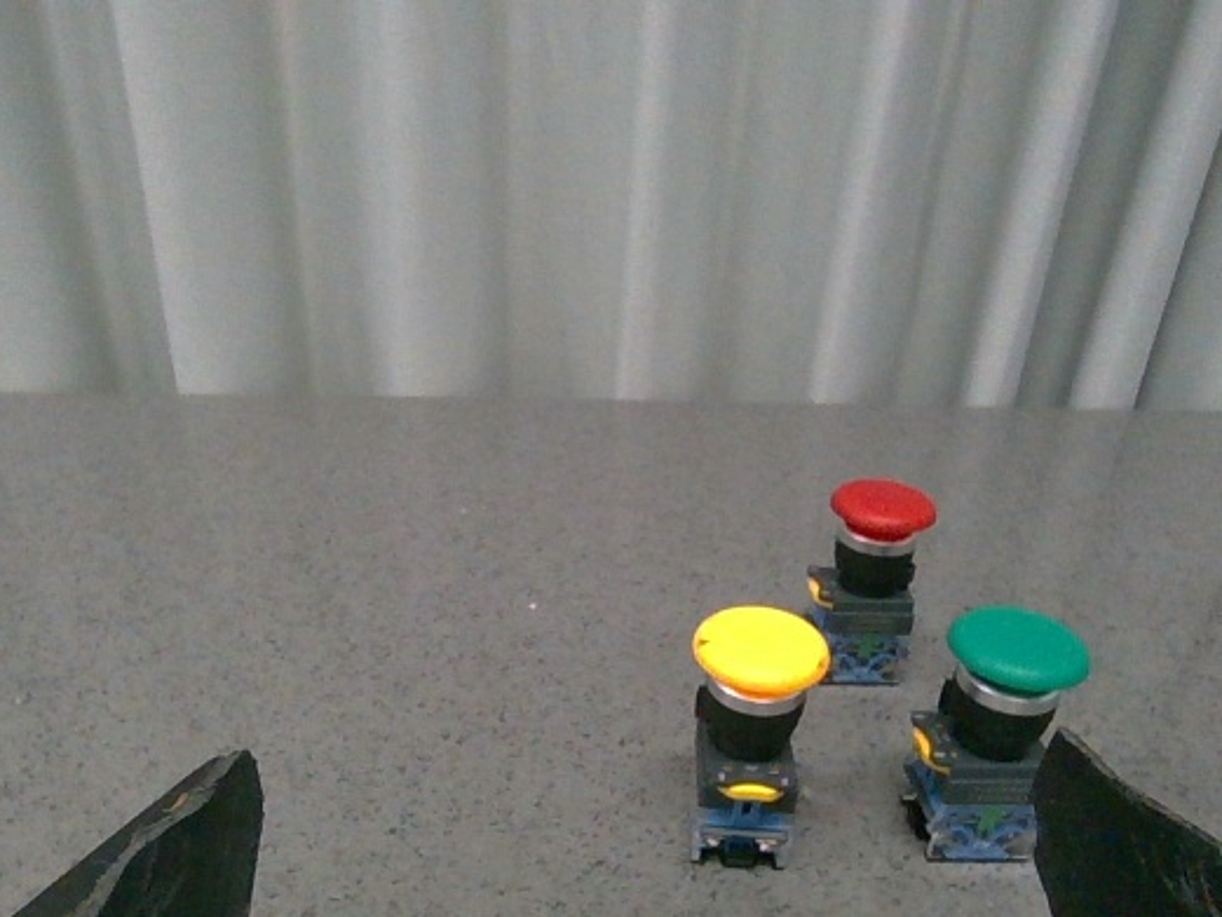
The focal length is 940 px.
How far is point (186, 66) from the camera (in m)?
0.574
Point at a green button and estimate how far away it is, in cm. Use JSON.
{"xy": [1023, 650], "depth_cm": 26.6}
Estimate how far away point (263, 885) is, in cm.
28.1
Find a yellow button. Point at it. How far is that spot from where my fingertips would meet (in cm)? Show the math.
Where the fingertips would meet: at (627, 774), depth ≈ 10.2 cm
Yellow button: at (763, 650), depth ≈ 26.7 cm
Forward = object depth − fingertip depth = 26.7 − 10.2 = 16.5 cm
Right of the fingertips ≈ 5.3 cm
Down from the fingertips ≈ 0.0 cm
Total distance = √(forward² + right² + down²) = √(16.5² + 5.3² + 0.0²) = 17.3 cm
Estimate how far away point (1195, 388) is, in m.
0.677
